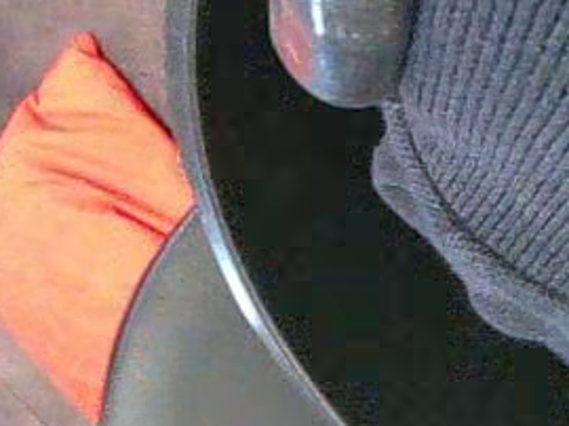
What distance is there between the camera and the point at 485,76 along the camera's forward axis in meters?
0.067

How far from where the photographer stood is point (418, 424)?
0.880 feet

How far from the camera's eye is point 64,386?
87.8 centimetres

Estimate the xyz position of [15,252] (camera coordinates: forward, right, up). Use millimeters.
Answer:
(768, -228, -32)

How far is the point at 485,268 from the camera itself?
0.084 meters

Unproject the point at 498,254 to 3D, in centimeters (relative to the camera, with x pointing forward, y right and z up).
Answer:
(8.3, 2.1, -0.4)

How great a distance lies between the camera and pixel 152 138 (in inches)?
26.22

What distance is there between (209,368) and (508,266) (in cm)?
26.2

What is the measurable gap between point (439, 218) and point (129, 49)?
1.998ft

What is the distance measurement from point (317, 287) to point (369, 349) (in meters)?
0.026

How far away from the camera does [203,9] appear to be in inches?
8.37

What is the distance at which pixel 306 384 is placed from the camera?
26.0 cm

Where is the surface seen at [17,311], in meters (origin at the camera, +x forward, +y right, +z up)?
(0.828, -0.244, -0.089)

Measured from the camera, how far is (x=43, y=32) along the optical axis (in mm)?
731

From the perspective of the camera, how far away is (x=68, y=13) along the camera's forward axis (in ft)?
2.288

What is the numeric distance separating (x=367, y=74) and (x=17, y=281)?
0.761 metres
